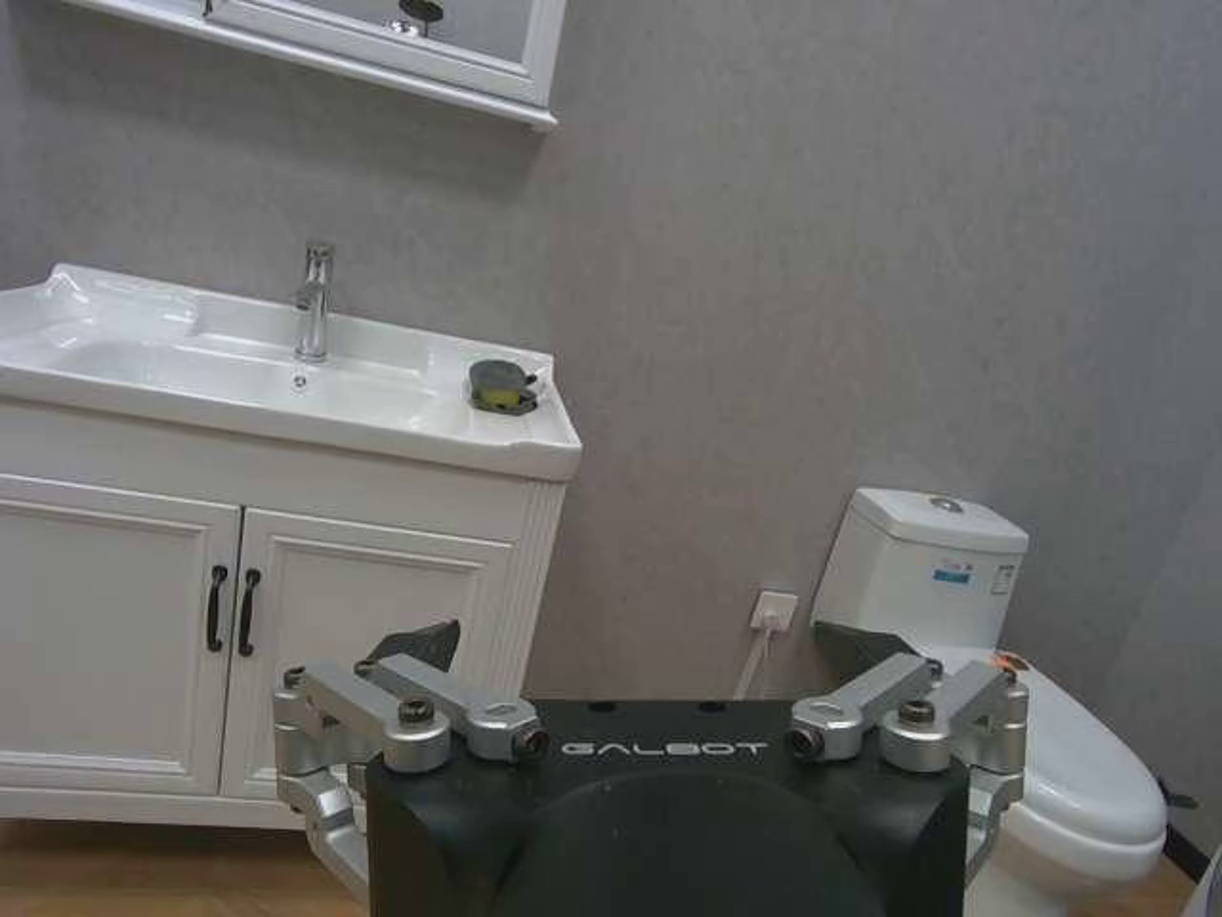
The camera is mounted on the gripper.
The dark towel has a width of 95 mm.
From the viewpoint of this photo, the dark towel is 1167 mm away.
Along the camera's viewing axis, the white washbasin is 1126 mm out.
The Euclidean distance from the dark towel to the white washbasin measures 501 mm.
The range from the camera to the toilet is 1477 mm.
